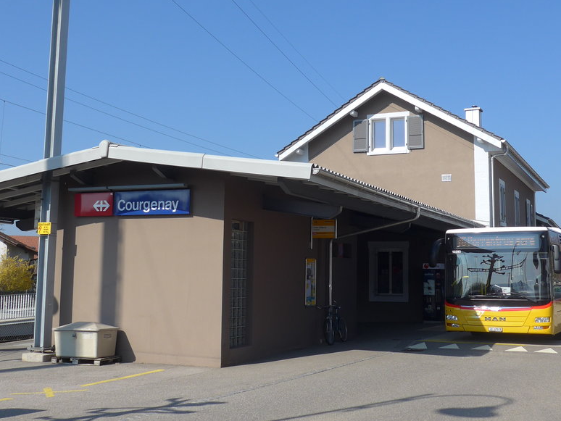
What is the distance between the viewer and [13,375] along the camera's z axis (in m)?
11.9

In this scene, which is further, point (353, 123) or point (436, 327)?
point (353, 123)

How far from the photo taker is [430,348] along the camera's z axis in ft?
52.4

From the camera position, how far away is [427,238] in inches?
1001

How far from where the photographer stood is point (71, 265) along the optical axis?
1435cm

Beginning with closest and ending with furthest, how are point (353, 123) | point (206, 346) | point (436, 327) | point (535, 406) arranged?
point (535, 406)
point (206, 346)
point (436, 327)
point (353, 123)

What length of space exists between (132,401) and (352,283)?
1098 cm

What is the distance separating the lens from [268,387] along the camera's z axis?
1055 cm

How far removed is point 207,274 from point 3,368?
160 inches

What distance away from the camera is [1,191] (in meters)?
14.9

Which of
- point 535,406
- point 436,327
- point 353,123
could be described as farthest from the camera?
point 353,123

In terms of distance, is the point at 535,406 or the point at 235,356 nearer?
the point at 535,406

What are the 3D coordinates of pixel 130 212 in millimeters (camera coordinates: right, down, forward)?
(-2911, 42, 13719)

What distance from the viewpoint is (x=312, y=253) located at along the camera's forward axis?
54.6 ft

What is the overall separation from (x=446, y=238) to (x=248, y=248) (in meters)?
6.14

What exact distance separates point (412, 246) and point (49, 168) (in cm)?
1542

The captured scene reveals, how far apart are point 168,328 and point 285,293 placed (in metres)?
2.98

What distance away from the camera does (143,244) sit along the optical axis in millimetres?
13591

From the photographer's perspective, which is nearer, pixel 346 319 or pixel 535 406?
pixel 535 406

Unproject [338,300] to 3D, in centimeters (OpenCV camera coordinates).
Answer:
(147, 230, 1833)

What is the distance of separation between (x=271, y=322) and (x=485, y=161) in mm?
13667

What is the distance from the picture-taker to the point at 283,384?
10808 millimetres

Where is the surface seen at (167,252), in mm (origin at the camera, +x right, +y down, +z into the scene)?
(-2138, 791, 13346)
